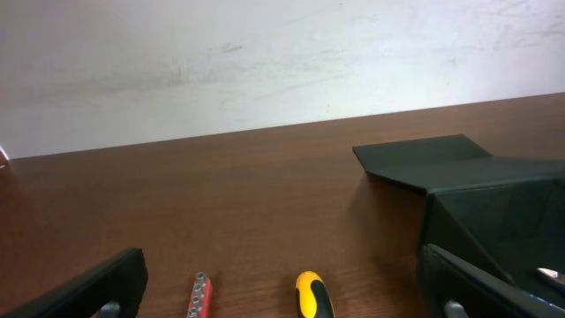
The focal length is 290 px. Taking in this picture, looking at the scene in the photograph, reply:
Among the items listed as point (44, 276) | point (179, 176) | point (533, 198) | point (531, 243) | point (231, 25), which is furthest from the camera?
point (231, 25)

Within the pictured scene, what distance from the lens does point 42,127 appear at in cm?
60.0

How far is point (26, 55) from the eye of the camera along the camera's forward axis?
20.99 inches

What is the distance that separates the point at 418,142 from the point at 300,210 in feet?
0.899

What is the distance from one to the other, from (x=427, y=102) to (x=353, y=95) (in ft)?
0.579

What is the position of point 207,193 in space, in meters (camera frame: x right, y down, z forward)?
(-0.117, 0.051, 0.442)

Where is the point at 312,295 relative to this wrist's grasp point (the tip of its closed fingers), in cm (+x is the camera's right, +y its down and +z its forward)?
(2.6, 8.0, 14.5)

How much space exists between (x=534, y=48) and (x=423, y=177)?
519 millimetres

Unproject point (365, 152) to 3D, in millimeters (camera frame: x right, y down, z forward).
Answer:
(144, -13, 503)

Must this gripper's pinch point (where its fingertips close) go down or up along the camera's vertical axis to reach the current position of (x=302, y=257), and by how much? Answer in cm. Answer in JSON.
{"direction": "down", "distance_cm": 7.4}

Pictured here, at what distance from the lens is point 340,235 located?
1.115 feet

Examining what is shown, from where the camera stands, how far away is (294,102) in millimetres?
620

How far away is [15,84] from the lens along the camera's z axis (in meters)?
0.556

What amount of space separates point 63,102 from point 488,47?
889 mm

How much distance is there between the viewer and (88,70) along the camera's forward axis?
1.816 ft

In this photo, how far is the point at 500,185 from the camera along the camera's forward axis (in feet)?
0.868

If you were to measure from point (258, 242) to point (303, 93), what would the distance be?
36.8cm

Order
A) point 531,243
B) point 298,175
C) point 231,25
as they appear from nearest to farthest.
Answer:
point 531,243 → point 298,175 → point 231,25

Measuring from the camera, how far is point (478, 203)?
27.2 centimetres

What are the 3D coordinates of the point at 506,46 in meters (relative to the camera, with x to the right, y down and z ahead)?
(0.469, -0.239, 0.597)

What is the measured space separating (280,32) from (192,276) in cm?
45.0

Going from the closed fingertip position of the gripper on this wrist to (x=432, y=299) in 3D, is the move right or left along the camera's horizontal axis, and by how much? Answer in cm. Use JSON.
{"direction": "right", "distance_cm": 4.7}

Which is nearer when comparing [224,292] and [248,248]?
[224,292]

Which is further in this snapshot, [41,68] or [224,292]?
[41,68]

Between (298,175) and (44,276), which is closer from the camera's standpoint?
(44,276)

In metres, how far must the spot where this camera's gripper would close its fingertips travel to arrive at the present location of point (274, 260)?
0.234

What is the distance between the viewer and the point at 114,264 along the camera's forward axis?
0.078 metres
